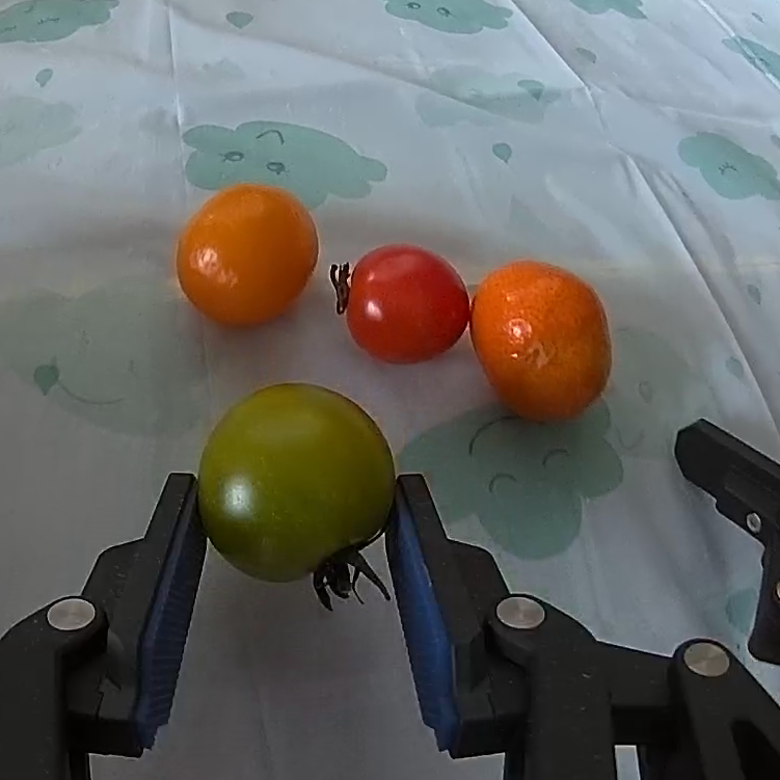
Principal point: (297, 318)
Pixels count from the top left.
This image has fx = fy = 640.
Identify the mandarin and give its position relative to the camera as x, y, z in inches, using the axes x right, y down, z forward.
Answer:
[2.2, 0.1, 5.5]
